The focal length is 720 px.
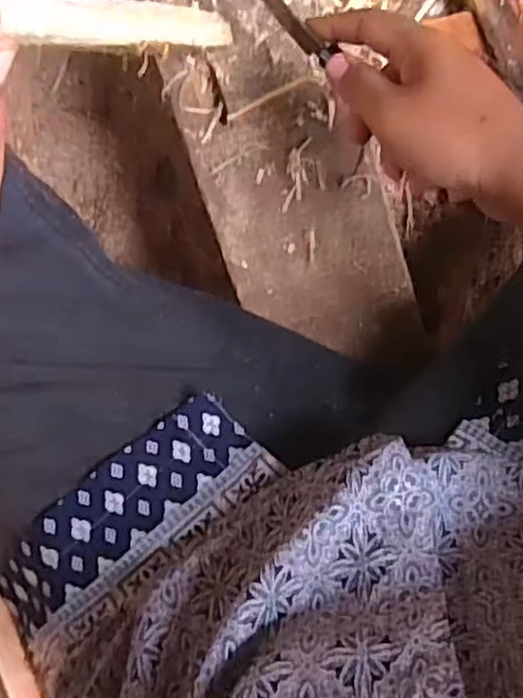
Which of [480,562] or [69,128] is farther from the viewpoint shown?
[69,128]

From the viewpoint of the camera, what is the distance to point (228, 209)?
480 mm

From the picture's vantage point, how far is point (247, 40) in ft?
1.495

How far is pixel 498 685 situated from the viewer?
283 millimetres

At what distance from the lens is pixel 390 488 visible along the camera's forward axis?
34.9 cm

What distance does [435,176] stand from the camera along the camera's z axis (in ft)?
1.108

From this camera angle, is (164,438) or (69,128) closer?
(164,438)

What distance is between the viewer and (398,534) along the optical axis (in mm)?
341

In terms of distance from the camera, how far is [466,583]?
335mm

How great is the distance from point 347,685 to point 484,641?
60mm

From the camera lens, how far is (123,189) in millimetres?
642

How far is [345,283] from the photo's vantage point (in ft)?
1.599

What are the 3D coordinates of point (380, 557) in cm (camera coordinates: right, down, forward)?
(5.7, 9.8, 34.0)

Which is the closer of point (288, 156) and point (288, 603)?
point (288, 603)

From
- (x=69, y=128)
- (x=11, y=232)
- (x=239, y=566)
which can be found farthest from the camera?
(x=69, y=128)

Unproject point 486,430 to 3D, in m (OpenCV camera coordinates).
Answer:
(0.126, 0.045, 0.393)

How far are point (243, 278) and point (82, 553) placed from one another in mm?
198

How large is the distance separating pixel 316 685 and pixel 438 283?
36.1cm

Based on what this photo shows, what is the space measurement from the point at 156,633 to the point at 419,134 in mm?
274

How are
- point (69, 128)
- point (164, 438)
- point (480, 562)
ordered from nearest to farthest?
1. point (480, 562)
2. point (164, 438)
3. point (69, 128)

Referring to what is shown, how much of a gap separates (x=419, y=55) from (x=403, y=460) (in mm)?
202

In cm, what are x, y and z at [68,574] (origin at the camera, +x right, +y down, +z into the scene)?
(-10.8, 12.7, 42.4)

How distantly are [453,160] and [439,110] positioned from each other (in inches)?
0.97
